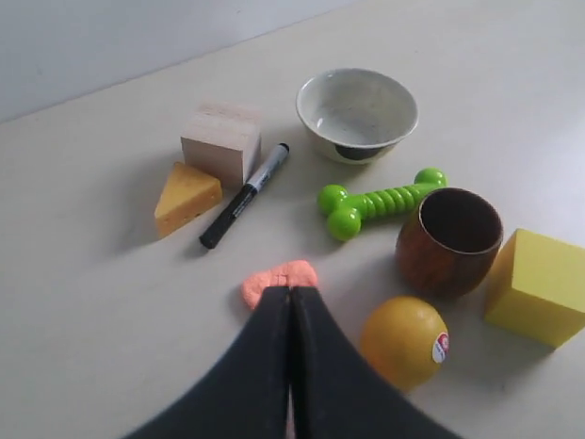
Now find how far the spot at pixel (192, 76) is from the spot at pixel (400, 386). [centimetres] 43.1 centimetres
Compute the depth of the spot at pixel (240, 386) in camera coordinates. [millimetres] 74 millimetres
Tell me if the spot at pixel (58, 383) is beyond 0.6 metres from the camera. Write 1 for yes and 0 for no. 0
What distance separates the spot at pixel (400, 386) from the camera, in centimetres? 32.8 centimetres
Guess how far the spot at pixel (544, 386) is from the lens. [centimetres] 35.7 centimetres
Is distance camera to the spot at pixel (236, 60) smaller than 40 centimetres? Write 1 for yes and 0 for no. 0
